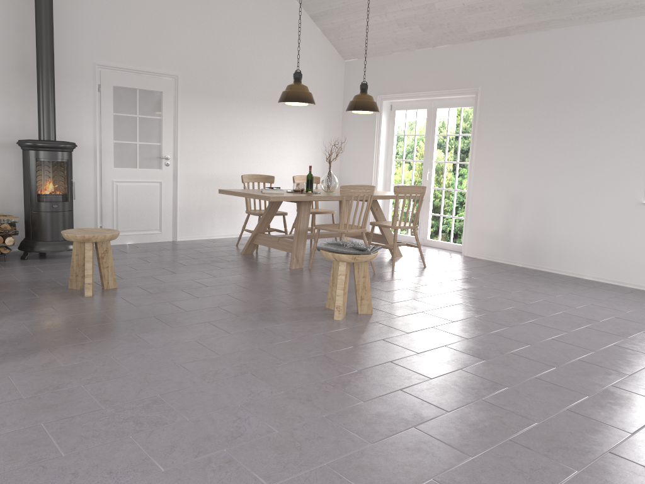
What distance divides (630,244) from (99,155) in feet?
19.1

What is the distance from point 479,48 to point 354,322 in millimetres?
4393

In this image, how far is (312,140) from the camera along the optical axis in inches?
330

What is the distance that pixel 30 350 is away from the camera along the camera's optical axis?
10.2 feet

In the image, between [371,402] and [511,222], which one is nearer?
[371,402]

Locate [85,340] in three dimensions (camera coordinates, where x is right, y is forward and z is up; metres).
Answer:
(-1.41, 3.32, -0.59)

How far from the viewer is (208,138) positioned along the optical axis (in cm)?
728

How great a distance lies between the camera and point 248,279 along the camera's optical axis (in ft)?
16.9

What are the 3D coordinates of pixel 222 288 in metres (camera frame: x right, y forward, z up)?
(-0.86, 4.77, -0.40)

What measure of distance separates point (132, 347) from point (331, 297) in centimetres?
156

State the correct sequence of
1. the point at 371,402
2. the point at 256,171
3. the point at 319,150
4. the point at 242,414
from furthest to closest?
the point at 319,150
the point at 256,171
the point at 371,402
the point at 242,414

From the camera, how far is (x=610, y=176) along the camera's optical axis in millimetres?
5701

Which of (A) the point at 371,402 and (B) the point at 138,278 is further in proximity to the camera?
(B) the point at 138,278

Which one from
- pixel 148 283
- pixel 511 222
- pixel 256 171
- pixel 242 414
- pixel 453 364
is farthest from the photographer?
pixel 256 171

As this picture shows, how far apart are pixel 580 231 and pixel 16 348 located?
5.34 metres

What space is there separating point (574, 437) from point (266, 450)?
51.9 inches

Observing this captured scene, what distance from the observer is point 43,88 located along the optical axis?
556 centimetres

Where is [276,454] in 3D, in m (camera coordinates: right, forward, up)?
(-0.18, 2.15, -0.82)

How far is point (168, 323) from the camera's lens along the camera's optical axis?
12.2 feet

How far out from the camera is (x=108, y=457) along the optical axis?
2074 mm

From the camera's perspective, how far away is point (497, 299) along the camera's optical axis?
485 centimetres

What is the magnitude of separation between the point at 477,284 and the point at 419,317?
1486 millimetres

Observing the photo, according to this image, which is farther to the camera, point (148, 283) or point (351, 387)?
point (148, 283)
